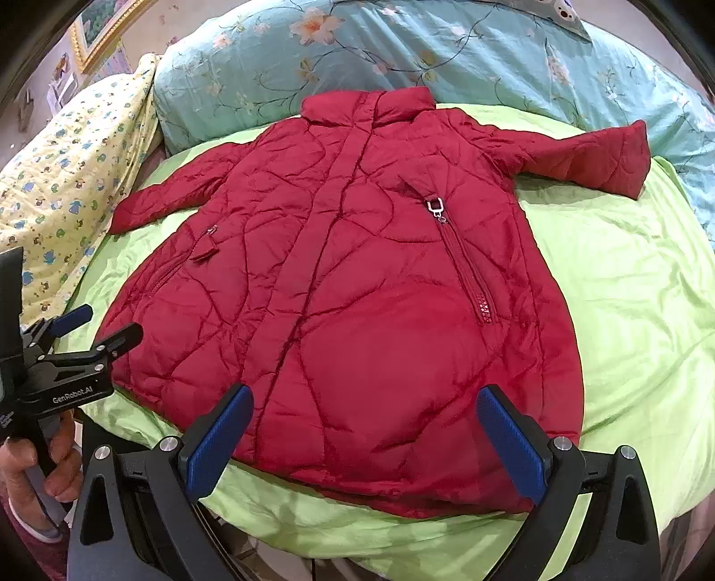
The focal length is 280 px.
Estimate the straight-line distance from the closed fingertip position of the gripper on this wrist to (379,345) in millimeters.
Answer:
42

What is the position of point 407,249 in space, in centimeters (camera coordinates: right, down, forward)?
(4.2, -5.3, 25.3)

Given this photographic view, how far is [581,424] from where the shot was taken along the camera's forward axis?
9.4cm

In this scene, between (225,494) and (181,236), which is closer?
(225,494)

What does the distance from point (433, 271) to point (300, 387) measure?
0.459 ft

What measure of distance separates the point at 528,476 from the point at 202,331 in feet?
0.88

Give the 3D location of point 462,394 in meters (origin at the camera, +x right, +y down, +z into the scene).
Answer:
(0.056, 0.049, 0.142)

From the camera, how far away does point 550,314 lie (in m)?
0.14

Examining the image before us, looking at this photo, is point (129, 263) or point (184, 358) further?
point (129, 263)

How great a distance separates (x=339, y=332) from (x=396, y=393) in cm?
6.6

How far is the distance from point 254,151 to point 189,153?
39.0 centimetres

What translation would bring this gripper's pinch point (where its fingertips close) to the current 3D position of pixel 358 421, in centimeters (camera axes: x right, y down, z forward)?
(-0.3, 2.8, 1.6)

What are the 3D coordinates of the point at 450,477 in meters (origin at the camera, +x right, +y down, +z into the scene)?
(0.041, 0.081, 0.107)

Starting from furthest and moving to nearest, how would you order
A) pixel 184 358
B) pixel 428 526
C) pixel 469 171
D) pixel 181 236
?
pixel 181 236
pixel 469 171
pixel 184 358
pixel 428 526

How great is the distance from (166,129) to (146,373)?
80.5 centimetres

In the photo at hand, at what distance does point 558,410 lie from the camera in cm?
10.0

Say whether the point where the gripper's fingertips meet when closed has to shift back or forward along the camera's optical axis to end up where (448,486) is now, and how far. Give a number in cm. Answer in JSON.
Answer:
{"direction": "back", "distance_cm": 2.4}

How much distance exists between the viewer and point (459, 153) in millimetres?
312

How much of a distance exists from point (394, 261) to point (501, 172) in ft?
0.66

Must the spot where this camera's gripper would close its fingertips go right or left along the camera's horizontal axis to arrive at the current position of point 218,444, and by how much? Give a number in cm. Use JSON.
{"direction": "left", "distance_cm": 5.0}

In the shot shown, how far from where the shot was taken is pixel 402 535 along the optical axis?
0.446ft

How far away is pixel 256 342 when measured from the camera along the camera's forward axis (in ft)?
0.74

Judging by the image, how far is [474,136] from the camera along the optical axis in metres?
0.31

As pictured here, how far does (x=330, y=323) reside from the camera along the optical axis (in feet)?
0.70

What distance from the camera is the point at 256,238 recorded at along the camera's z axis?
304 millimetres

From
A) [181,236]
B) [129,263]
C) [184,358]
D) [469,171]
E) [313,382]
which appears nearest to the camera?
[313,382]

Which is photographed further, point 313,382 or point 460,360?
point 313,382
